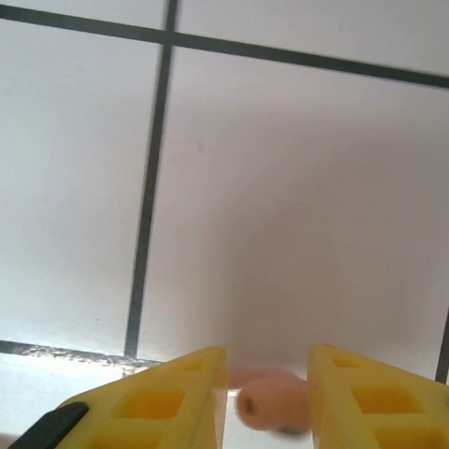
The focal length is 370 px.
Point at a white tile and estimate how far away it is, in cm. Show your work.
Pixel: (57, 103)
Opposite edges: (24, 340), (60, 30)
Size in pixels = sqrt((60 - 24)**2 + (340 - 30)**2) = 312 px
Actual size ~ 9.5 cm
Depth = focal length * actual size / size in pixels = 370 * 9.5 / 312 = 11.3 cm
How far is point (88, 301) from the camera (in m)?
0.115
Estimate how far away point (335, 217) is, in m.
0.114
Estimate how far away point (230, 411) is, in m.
0.119
